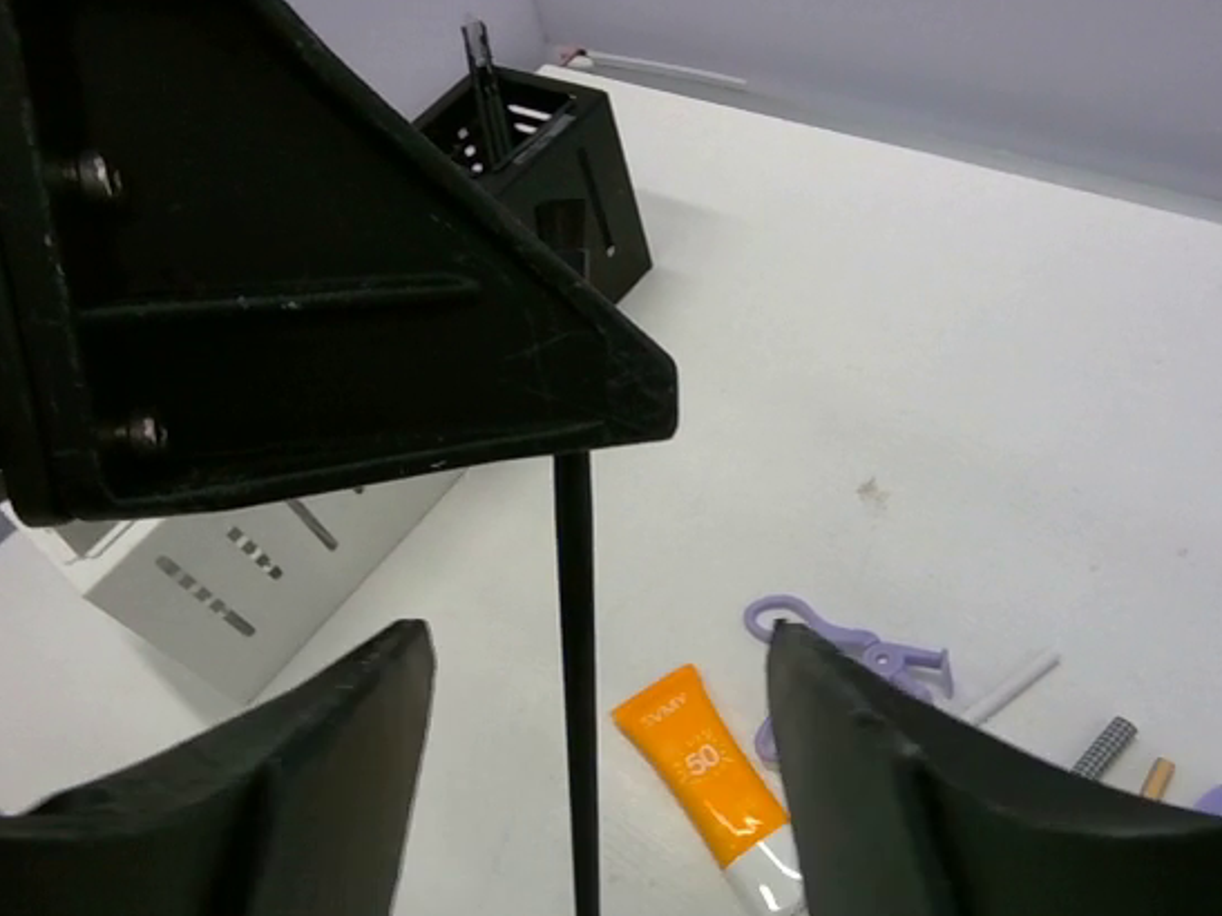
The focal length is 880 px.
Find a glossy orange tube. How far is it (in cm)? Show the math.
Location: (709, 794)
Opposite edges: (650, 686), (793, 915)
Size in pixels = sqrt((793 - 650)^2 + (915 - 686)^2) = 270 px
True size: about 11.5 cm
Distance from the camera = focal length * true size / size in pixels = 880 * 11.5 / 270 = 37.5 cm
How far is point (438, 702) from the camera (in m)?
0.45
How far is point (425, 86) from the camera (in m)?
0.74
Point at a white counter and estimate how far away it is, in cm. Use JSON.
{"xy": [1051, 365], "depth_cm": 46.7}
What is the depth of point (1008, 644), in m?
0.39
